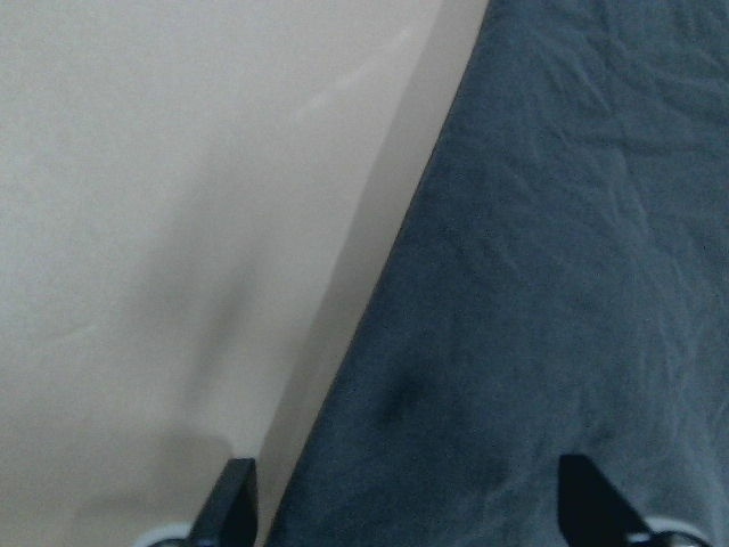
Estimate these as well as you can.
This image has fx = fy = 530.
the surface at [43, 407] → the cloth seen at [547, 286] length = 16 cm
the cloth seen at [547, 286] depth estimate = 19 cm
the surface at [49, 34] or the surface at [445, 455] farther away = the surface at [445, 455]
the surface at [445, 455] → the surface at [109, 403] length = 10 cm
the surface at [632, 83] ↔ the surface at [49, 34] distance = 21 cm
